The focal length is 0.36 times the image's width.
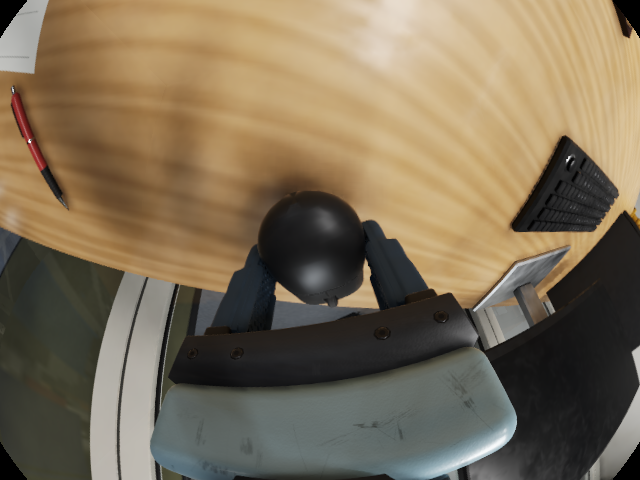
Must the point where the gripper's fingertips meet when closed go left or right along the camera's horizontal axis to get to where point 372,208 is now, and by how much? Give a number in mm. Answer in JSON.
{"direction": "right", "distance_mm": 45}

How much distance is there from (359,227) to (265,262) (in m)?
0.06

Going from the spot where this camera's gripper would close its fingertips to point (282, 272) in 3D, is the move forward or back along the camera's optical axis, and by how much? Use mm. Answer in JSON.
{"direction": "back", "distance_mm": 30}

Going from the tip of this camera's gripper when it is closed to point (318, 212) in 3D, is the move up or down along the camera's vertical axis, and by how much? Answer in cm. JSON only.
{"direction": "up", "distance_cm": 2.0}

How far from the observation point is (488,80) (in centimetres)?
10.0

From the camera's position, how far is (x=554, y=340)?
0.742 ft

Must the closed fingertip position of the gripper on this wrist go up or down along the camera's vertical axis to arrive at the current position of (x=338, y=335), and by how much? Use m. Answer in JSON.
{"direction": "down", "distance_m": 0.020}

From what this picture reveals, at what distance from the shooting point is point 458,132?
0.13 m

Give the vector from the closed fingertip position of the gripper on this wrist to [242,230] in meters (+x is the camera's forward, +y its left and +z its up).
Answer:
(0.029, 0.062, 0.015)

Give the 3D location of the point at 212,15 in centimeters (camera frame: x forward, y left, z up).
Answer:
(6.7, 5.5, 11.6)

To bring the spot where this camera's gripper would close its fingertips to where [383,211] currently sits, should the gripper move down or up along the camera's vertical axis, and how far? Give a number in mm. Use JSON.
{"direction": "up", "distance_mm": 31}

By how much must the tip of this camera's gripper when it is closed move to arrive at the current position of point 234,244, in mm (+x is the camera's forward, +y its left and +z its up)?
(40, 74, 3)

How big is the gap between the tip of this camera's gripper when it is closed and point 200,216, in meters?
0.10

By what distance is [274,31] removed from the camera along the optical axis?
81 mm

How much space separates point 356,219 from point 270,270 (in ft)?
0.18

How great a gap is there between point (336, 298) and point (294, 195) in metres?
0.08

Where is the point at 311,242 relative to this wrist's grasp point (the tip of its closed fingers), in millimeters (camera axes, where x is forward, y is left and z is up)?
(-40, 2, 6)

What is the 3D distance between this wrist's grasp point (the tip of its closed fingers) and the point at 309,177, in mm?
50

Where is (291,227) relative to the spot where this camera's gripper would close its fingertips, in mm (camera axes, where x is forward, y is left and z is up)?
(-43, 12, 13)

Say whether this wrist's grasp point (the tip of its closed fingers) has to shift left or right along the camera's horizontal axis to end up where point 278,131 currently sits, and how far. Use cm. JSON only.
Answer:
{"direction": "left", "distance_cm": 2.3}
